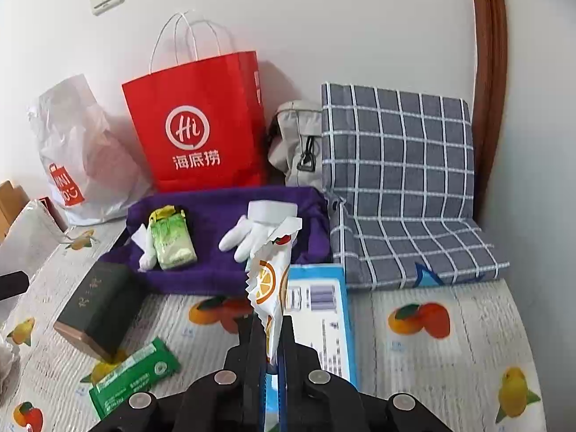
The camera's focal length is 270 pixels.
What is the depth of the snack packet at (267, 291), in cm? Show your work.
True size ~ 1.5 cm
Endpoints: (247, 288), (285, 295)
Apparent size = sqrt((285 - 247)**2 + (295 - 288)**2) = 39 px
Distance = focal length * true size / apparent size = 270 * 1.5 / 39 = 10.4 cm
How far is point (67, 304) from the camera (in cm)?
28.0
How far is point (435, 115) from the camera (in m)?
0.342
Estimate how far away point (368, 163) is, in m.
0.368
